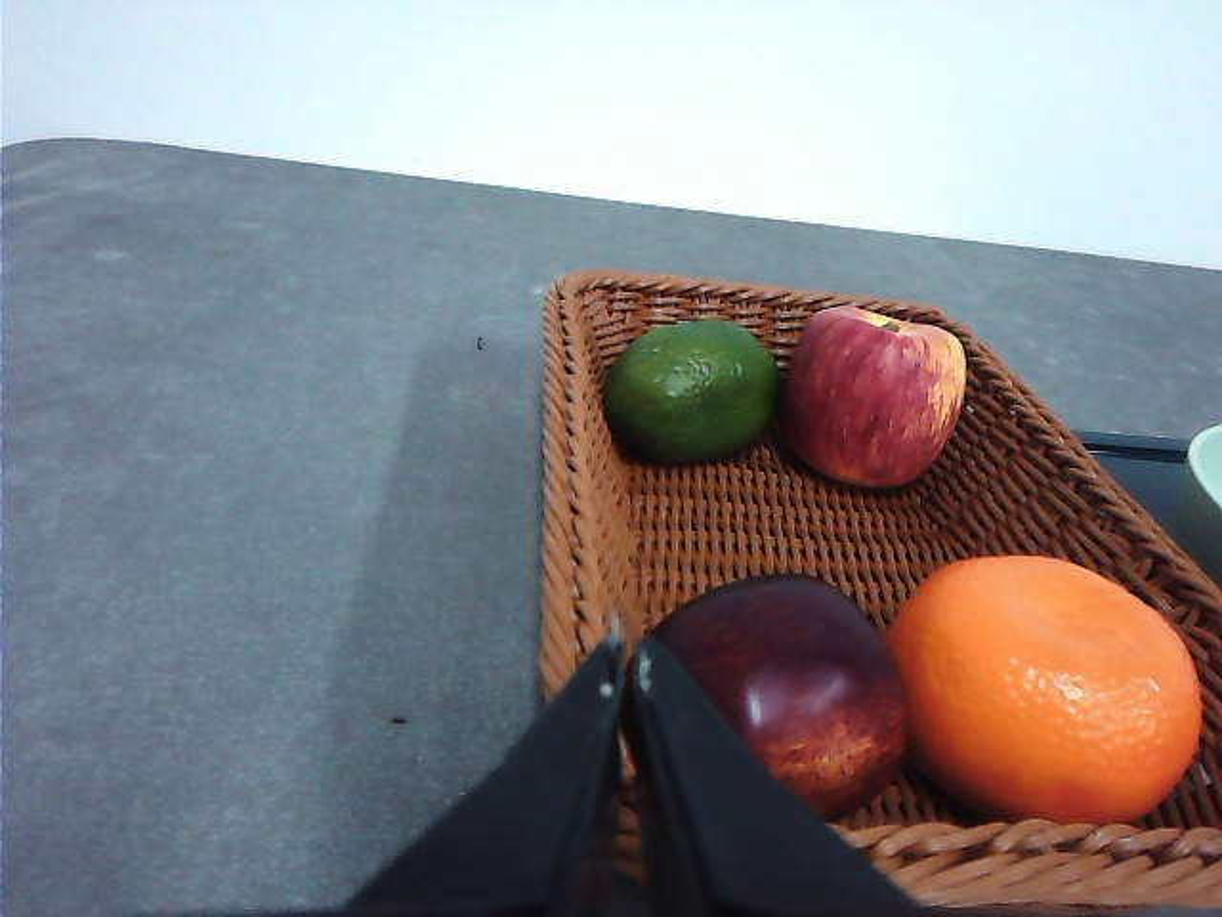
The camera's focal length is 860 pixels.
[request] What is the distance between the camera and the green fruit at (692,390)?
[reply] 335 millimetres
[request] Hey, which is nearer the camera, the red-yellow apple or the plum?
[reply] the plum
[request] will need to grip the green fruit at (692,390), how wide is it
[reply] 73 millimetres
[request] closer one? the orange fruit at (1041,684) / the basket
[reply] the orange fruit
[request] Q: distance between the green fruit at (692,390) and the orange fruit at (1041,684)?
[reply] 168 millimetres
